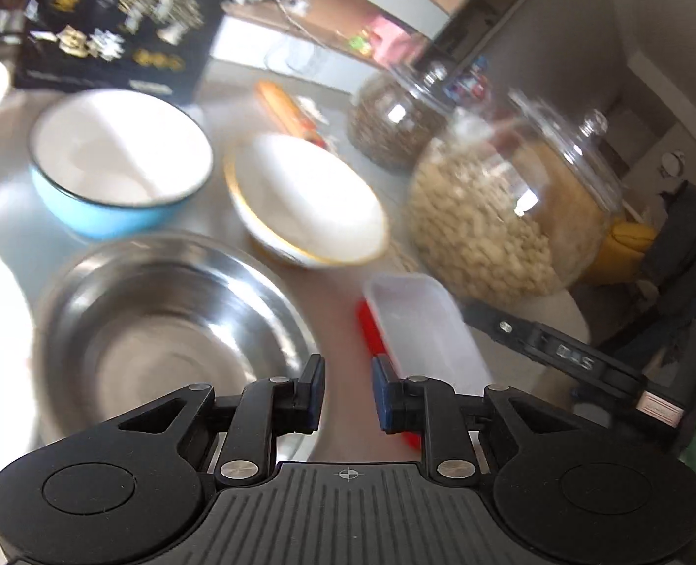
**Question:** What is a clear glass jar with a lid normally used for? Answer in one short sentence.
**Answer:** It is normally used for storing dry foods while keeping them visible.

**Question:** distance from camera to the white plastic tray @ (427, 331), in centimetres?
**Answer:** 38.3 centimetres

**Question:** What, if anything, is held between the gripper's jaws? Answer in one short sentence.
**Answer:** The gripper's jaws are open and hold nothing.

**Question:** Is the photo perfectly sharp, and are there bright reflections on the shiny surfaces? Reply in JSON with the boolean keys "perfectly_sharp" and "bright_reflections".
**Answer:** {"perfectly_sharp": false, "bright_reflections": true}

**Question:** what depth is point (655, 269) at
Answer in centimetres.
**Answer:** 101.2 centimetres

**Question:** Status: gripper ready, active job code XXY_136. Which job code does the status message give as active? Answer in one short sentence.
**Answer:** The active job code is XXY_136.

